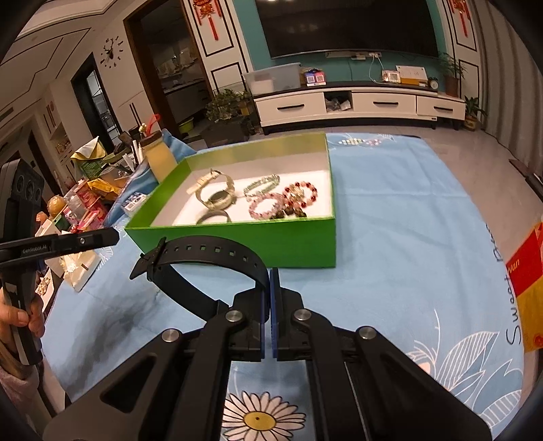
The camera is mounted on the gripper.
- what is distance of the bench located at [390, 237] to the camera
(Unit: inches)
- 8.6 inches
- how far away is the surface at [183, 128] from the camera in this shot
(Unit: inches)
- 112.2 inches
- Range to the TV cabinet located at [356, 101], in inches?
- 56.0 inches
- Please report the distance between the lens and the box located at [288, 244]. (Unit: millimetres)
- 196 millimetres
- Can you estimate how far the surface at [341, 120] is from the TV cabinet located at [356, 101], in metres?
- 0.226 metres
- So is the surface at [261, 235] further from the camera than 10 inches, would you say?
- No
